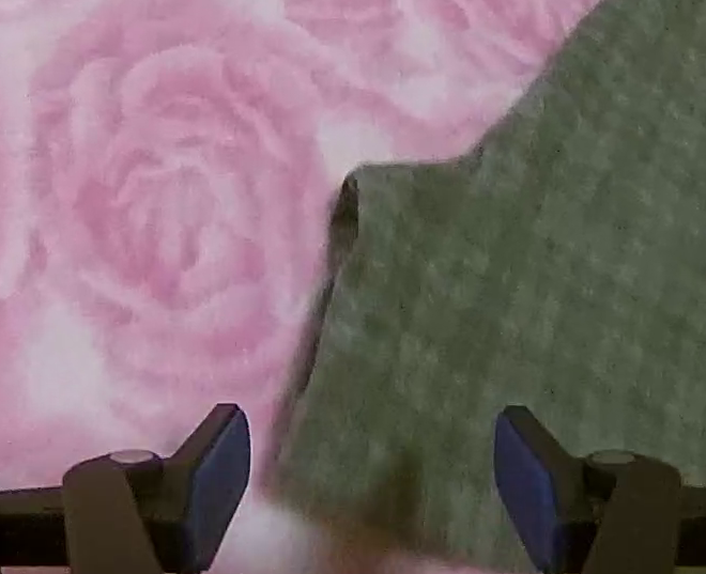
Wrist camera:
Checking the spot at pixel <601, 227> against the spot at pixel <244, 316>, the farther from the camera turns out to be the spot at pixel <601, 227>.
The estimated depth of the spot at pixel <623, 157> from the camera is 27.3 centimetres.
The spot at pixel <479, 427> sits 23.0 centimetres from the camera.
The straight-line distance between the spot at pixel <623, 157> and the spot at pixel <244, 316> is 14.8 centimetres.
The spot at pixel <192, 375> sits 21.4 centimetres from the camera.
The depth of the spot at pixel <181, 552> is 9.6 centimetres.
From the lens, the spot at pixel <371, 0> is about 26.0 centimetres away.
